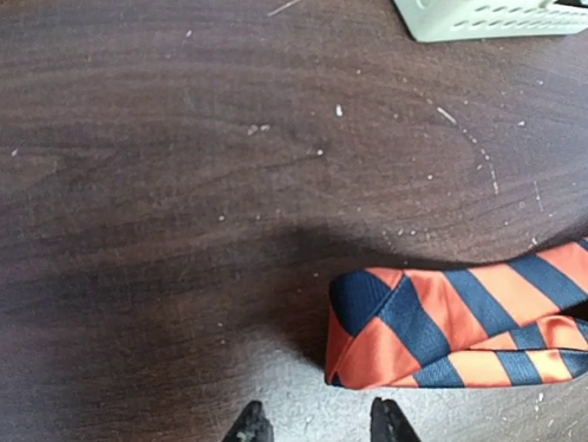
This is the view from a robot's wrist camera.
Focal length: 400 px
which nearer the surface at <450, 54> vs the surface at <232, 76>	surface at <232, 76>
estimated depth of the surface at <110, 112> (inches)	5.3
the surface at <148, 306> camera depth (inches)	5.1
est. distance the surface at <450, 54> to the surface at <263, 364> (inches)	7.1
